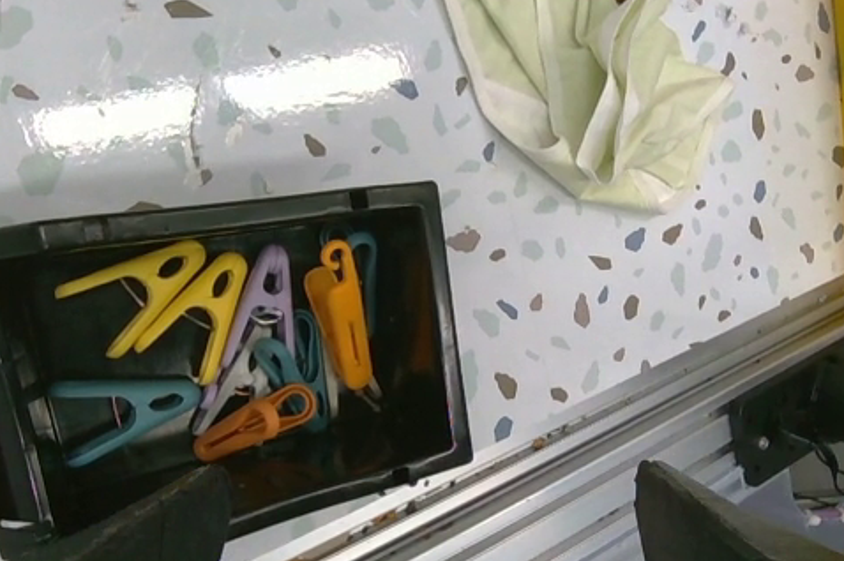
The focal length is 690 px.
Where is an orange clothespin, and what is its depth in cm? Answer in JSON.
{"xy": [258, 420], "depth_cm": 29.6}
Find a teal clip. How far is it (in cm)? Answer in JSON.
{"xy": [156, 399], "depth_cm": 29.1}
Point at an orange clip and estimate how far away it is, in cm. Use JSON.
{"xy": [332, 291], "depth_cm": 29.2}
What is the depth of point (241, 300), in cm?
30.3
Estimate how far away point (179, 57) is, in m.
0.291
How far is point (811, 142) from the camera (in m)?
0.505
